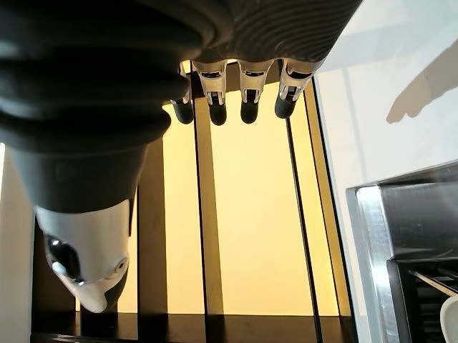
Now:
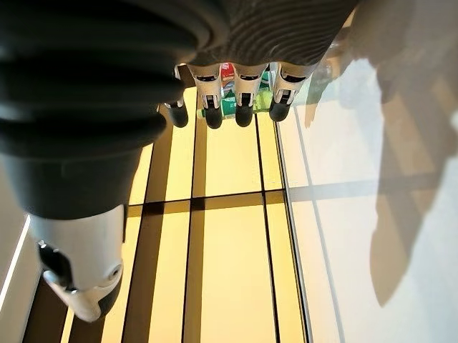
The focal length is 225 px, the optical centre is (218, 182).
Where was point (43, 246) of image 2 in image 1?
on the gripper
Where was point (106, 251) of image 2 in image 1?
on the gripper
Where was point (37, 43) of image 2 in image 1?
on the gripper
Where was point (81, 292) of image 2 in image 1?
on the gripper
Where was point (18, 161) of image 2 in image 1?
on the gripper
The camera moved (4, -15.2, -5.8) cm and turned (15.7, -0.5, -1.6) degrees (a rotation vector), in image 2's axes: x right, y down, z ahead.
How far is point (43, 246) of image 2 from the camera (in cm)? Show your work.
Same point in image 1: it moves with the camera, so can't triangulate
Depth by eye ≈ 6.3 cm
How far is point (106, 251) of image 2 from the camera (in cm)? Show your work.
Same point in image 1: it moves with the camera, so can't triangulate
Depth by eye ≈ 6.8 cm
